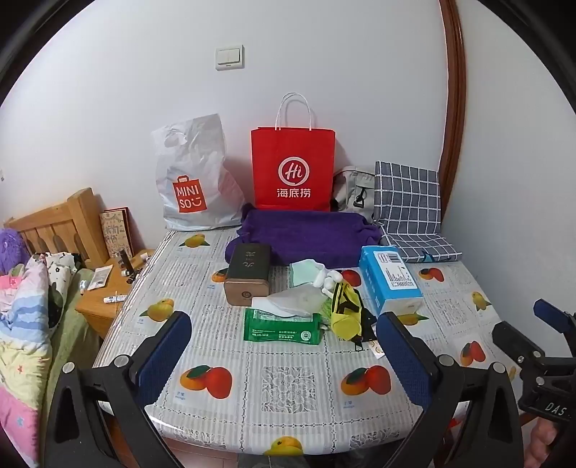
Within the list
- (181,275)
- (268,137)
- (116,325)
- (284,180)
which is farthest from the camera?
(284,180)

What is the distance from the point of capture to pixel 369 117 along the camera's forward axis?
596 mm

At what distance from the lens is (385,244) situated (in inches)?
21.18

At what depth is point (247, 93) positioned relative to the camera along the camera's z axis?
0.549 metres

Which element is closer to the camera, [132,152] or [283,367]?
[283,367]

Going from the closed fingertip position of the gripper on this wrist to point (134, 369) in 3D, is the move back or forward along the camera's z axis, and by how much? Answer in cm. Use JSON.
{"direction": "back", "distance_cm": 7.3}

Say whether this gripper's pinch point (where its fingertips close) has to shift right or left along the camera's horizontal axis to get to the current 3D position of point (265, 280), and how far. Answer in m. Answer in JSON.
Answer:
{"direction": "left", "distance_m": 0.032}

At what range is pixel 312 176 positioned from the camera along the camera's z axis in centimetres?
59.4

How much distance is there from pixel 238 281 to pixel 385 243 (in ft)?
1.276

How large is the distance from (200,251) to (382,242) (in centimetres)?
47.8

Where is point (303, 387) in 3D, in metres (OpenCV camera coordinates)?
(0.028, 0.202, 0.281)

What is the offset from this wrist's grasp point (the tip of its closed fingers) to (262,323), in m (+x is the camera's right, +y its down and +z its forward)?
(-0.035, 0.084, 0.215)

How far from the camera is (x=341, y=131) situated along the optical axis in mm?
628

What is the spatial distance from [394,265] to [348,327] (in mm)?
183

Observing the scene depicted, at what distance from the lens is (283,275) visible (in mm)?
479

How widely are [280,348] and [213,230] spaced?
1.344ft

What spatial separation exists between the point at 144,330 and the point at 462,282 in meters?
0.756

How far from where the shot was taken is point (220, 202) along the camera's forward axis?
55.8 centimetres

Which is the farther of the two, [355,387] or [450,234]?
[450,234]

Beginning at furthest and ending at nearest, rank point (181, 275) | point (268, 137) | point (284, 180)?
point (284, 180) → point (268, 137) → point (181, 275)

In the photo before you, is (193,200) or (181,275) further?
(193,200)

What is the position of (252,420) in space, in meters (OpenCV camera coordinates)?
(-0.044, 0.234, 0.235)

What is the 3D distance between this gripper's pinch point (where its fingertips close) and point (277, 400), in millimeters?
222

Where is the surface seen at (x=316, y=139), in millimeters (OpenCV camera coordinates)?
(87, -294, 536)

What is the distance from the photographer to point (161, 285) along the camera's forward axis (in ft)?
1.437

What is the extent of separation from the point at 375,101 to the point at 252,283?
0.677 metres

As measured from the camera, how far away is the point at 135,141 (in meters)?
0.593
